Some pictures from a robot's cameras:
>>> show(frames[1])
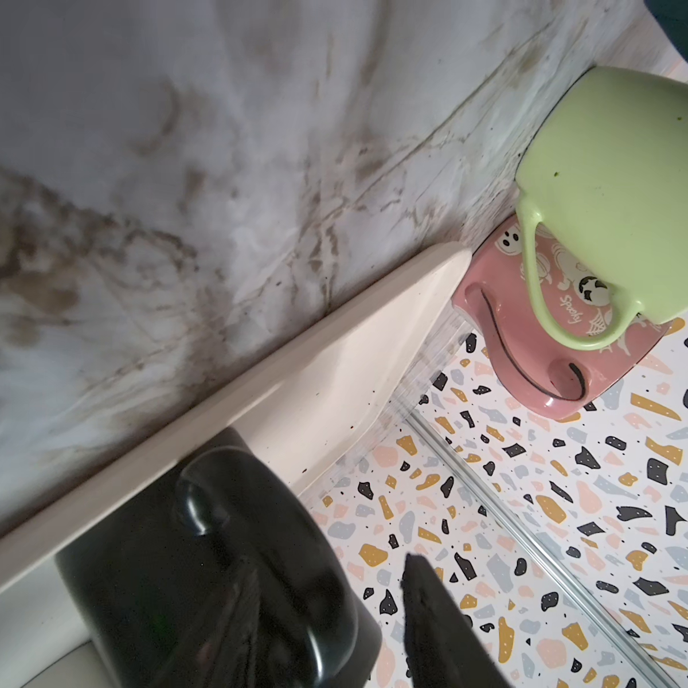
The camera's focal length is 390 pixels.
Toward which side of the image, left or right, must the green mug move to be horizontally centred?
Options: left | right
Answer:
left
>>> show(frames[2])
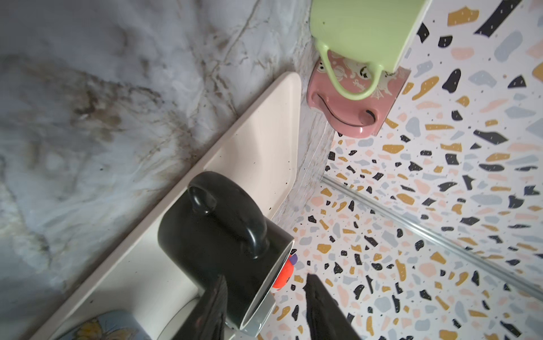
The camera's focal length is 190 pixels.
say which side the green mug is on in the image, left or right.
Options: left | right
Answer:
right
